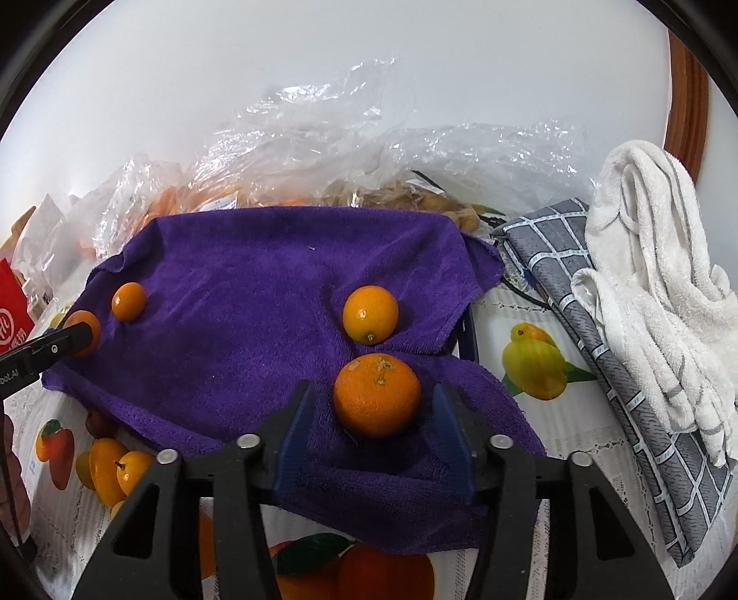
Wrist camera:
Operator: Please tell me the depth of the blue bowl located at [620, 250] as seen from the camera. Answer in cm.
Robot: I can't find the blue bowl in this picture.
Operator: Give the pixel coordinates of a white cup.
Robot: I can't find the white cup in this picture.
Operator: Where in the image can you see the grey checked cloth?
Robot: [576, 300]
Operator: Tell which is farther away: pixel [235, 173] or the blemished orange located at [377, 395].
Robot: pixel [235, 173]
